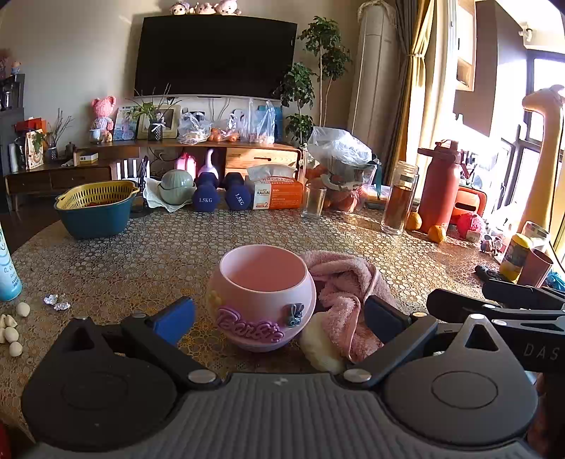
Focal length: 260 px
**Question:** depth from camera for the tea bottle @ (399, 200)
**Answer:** 22.6 inches

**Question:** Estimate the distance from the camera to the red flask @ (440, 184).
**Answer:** 23.4 inches

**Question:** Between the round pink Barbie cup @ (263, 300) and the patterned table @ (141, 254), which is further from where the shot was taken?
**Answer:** the patterned table

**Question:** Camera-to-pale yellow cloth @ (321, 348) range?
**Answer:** 9.3 inches

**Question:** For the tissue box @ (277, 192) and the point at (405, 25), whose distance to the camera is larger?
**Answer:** the point at (405, 25)

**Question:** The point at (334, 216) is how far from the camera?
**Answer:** 26.2 inches

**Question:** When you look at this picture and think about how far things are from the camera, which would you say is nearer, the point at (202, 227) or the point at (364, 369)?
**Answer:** the point at (364, 369)

